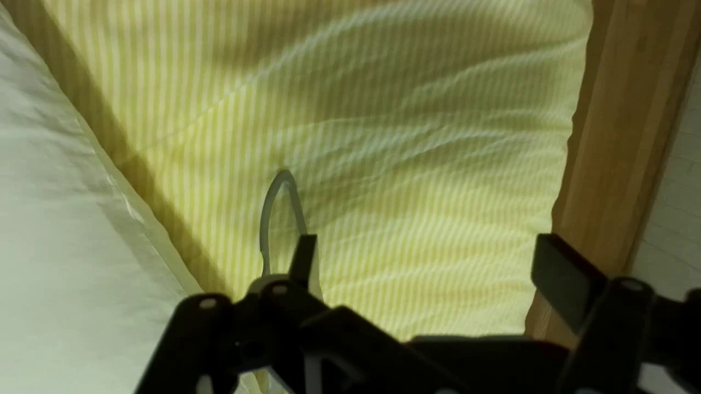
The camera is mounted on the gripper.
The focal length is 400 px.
Judging by depth only, is point (647, 95) nearer to the viewer than point (489, 64)? No
Estimate the true distance between point (647, 95) and point (82, 219). Use meters. No need to be exact. Roughly 1.50 m
Give me the depth of point (406, 319). Use meters. No need to be exact. Roughly 0.43 m
the depth at point (603, 52), in meters? No need to be exact. Roughly 1.16 m
how far between point (685, 33) and point (489, 64)
Use meters. No need to be exact. Roughly 1.29 m
Give the depth of point (349, 186) relative to the camera. Use meters. No need to be exact. Roughly 0.36 m
Based on this photo, what's the distance between point (406, 319) and point (603, 52), in meters? No need to be exact. Roughly 1.13 m
From this vantage point, how far off is point (82, 219), in meters? No need to be exact. Roughly 0.24 m
